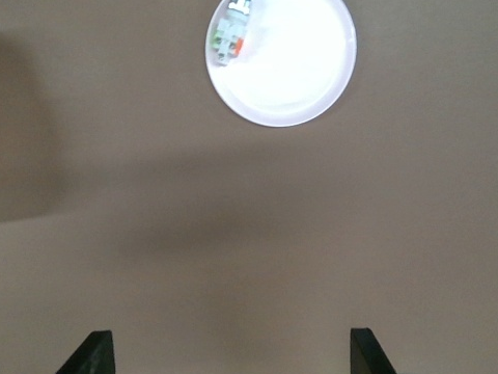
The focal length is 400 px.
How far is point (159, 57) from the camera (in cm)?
52.3
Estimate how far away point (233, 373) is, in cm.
63.9
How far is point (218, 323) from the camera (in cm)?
61.8
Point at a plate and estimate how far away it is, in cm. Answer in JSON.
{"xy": [292, 70], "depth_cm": 51.4}
